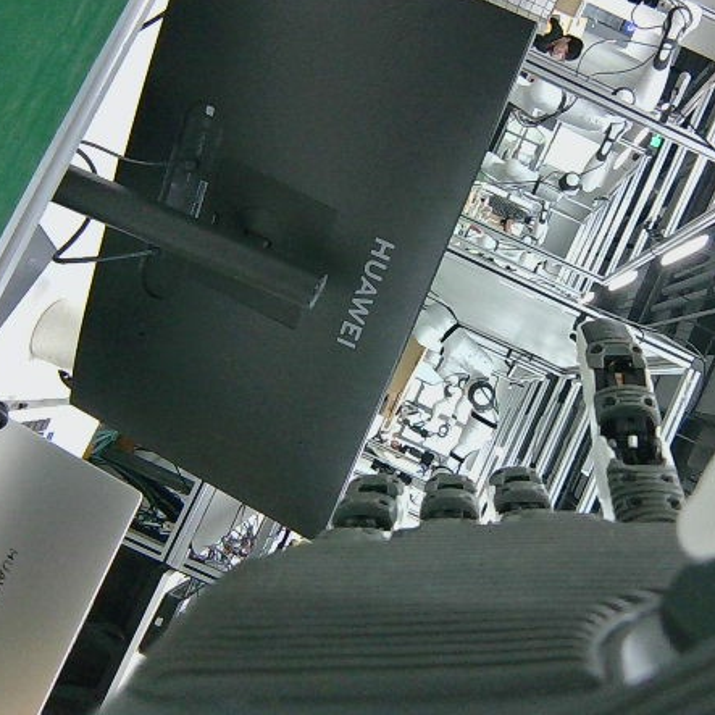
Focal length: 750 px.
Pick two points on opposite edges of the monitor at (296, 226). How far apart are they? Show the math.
Physical span ≈ 30.3 cm
Edge pixels: (149, 166), (430, 282)
Apparent span = √((430 - 149)² + (282 - 166)²) = 304 px
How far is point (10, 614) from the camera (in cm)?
85.7
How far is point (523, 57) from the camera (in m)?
0.624
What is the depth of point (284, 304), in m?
0.709
